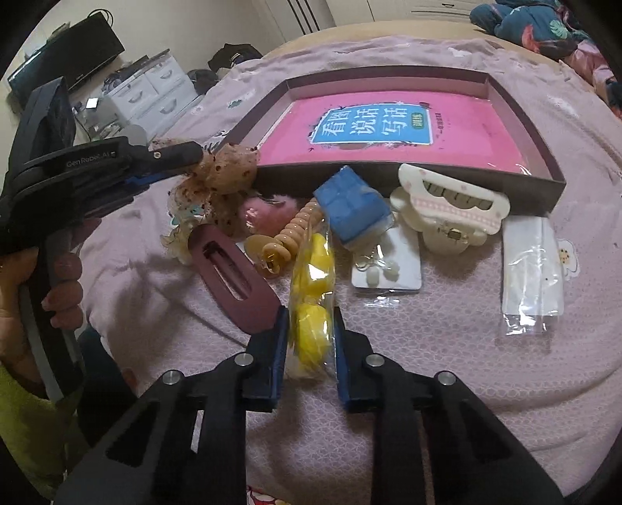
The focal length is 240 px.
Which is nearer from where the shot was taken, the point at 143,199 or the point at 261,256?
the point at 261,256

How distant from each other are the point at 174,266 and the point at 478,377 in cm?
24.1

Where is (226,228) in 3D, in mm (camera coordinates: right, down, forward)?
(-66, -21, 183)

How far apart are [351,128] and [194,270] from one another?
0.205m

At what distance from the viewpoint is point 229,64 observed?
4.945 feet

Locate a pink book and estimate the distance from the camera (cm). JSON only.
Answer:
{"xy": [388, 131], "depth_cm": 20.2}

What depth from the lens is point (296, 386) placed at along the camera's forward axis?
0.115 m

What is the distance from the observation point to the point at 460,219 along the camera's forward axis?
108 millimetres

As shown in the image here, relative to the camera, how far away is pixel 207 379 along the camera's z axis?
0.070 m

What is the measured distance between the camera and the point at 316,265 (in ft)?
0.397

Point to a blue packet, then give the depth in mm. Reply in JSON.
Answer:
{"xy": [352, 206], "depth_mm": 121}

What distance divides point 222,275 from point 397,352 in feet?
0.395

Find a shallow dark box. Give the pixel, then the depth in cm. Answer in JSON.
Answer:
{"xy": [376, 173], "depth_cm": 13.9}

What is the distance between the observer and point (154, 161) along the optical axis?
126 mm

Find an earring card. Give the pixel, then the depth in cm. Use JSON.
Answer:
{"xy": [387, 256], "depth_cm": 13.2}

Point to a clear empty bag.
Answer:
[531, 272]

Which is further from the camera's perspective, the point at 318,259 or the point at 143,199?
the point at 143,199

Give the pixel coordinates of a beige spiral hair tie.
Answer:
(291, 228)

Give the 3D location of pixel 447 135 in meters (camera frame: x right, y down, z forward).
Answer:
(0.131, -0.114, 0.176)

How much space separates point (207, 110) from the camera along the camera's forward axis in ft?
1.395

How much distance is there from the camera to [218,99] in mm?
449

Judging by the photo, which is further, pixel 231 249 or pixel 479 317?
pixel 231 249

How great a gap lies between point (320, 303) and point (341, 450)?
80 mm
